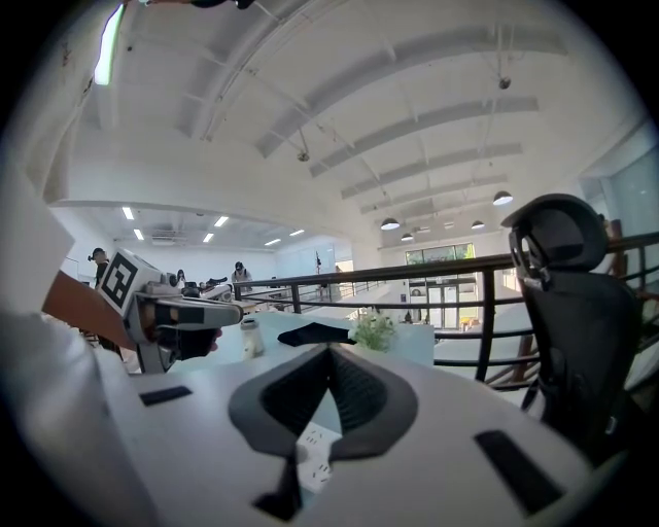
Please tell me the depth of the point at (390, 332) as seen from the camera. 0.51 metres
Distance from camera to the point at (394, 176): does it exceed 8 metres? no
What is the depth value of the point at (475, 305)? 0.63 metres
